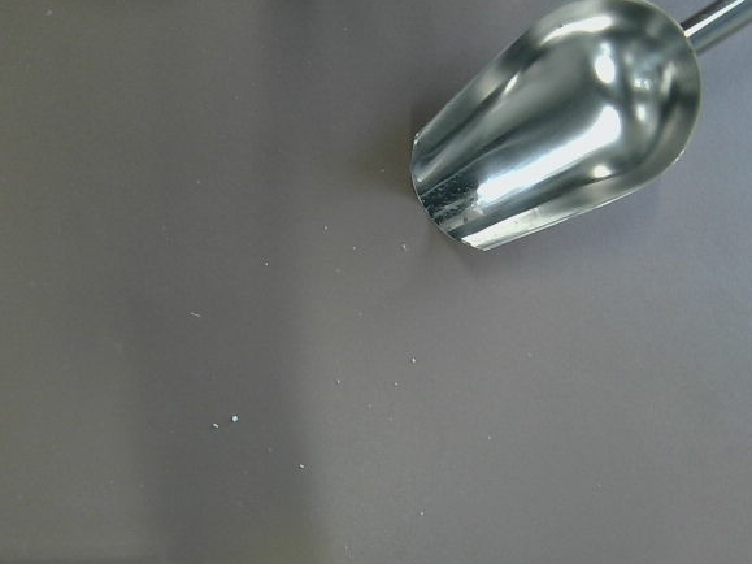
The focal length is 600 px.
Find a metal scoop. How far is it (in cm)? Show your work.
Position in the image: (557, 122)
Edge pixels: (559, 8), (682, 152)
Size in the image = √((682 − 559)² + (152 − 8)²) = 189 px
Physical size ≈ 9.5 cm
Depth = focal length × physical size ÷ size in the image = 600 × 9.5 ÷ 189 = 30.2 cm
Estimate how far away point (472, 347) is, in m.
0.336
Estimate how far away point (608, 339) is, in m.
0.341
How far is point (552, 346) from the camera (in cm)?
33.9
